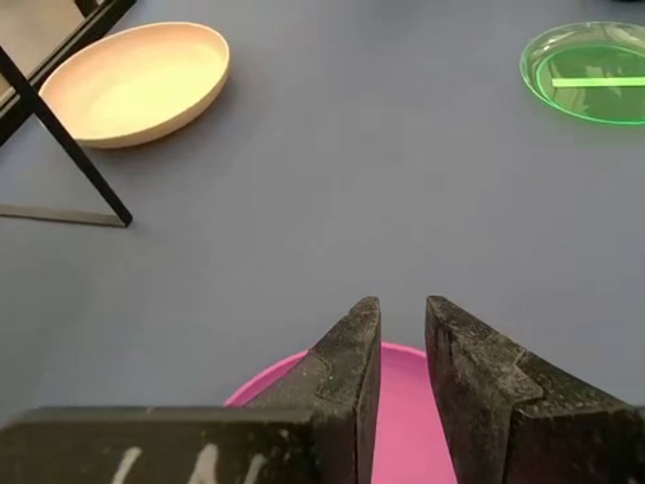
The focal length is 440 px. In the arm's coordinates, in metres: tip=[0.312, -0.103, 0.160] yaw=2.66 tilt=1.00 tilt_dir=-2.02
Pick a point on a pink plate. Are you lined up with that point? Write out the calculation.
Pink plate: at (411, 456)
Spot straight below the gripper: (400, 459)
Error right in the picture ≈ 0.007 m
Error up in the picture ≈ 0.001 m
Picture right, in the arm's axes = (cos(yaw), sin(yaw)) = (cos(2.66), sin(2.66)) = (-0.886, 0.463)
Picture up, in the arm's axes = (-sin(yaw), cos(yaw)) = (-0.463, -0.886)
Move = error right * picture right + error up * picture up = 0.007 * (-0.886, 0.463) + 0.001 * (-0.463, -0.886) = (-0.007, 0.002) m
Goal = tip + move = (0.312, -0.103) + (-0.007, 0.002) = (0.305, -0.101) m
Distance to move = sqrt((-0.007)^2 + 0.002^2) = 0.007 m
Lined up (within 0.02 m)? 0.007 < 0.02, so yes
